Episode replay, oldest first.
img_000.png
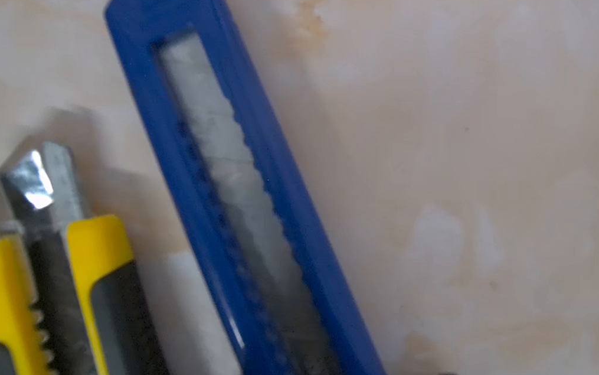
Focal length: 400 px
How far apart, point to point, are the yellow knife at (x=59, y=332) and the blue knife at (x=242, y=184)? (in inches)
1.8 in
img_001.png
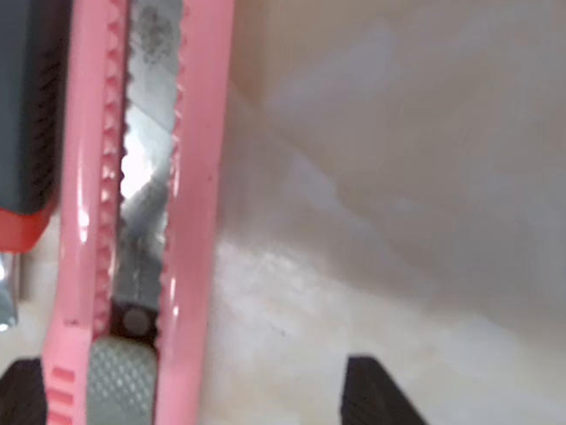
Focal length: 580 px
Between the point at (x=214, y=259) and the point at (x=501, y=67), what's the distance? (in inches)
2.4 in
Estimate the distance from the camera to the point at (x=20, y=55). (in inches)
3.4 in
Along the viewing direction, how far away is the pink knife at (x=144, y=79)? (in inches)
3.8 in
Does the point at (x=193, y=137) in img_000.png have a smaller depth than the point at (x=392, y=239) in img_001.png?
Yes
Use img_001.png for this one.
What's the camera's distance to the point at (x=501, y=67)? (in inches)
3.9 in
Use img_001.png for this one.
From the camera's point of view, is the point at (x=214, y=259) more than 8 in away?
No
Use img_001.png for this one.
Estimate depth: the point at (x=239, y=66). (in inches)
3.9 in
